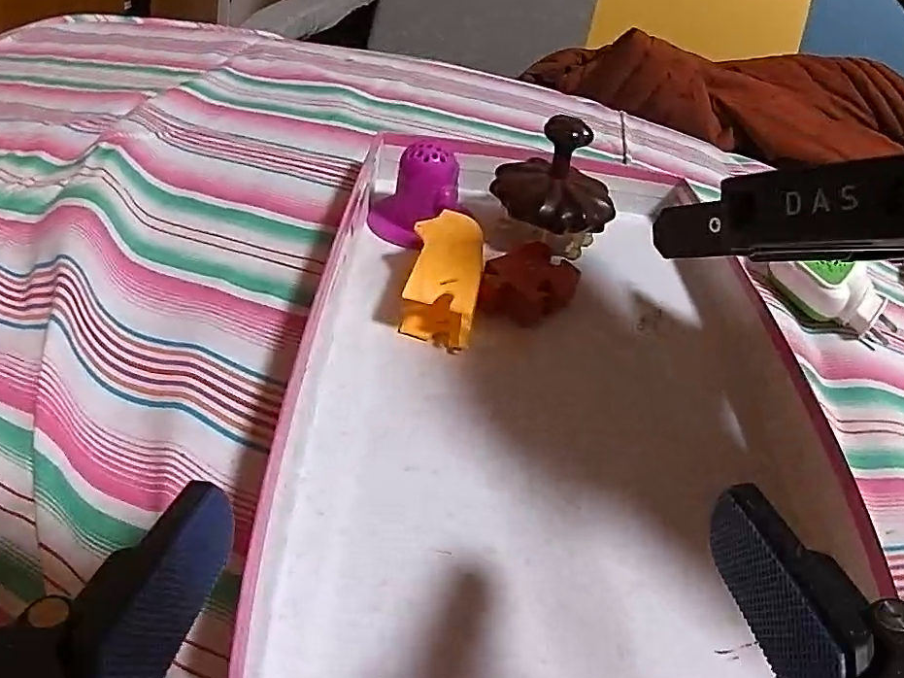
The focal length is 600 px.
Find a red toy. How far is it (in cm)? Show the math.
Position in the image: (525, 284)
Opposite edges: (485, 265), (571, 299)
Size in pixels = sqrt((571 - 485)^2 + (299 - 265)^2) = 92 px
Physical size ≈ 4.1 cm
Distance = focal length * physical size / size in pixels = 600 * 4.1 / 92 = 26.7 cm
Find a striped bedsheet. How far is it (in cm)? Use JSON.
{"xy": [88, 218], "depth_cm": 23.9}
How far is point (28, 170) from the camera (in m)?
0.29
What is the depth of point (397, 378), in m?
0.22
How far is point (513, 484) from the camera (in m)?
0.20
